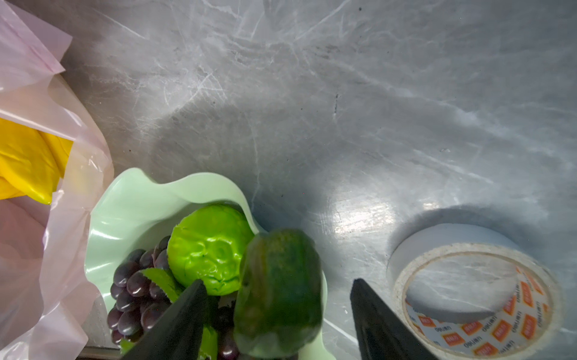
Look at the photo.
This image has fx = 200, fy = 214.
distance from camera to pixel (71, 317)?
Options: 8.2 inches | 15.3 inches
8.2 inches
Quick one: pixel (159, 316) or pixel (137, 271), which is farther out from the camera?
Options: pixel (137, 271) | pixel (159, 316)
pixel (137, 271)
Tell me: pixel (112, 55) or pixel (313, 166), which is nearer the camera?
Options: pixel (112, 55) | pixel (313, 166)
pixel (313, 166)
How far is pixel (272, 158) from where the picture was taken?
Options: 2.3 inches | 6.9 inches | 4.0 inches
6.9 inches
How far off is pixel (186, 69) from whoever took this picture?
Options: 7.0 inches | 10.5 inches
7.0 inches
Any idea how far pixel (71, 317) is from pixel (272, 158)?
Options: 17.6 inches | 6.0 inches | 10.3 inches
10.3 inches
